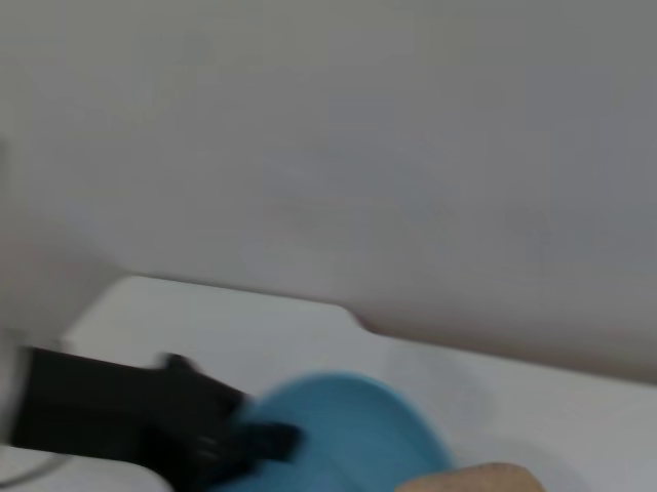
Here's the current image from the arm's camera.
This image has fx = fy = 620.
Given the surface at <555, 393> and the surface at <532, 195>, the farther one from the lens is the surface at <555, 393>.
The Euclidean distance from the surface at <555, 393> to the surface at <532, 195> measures 14.1 centimeters.
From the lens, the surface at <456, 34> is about 29.5 centimeters away.
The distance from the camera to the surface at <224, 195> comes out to 51.1 centimeters.
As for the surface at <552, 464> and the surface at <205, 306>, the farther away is the surface at <205, 306>.
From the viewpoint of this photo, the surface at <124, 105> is 48.2 centimeters away.
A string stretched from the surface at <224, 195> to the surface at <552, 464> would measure 31.2 centimeters.
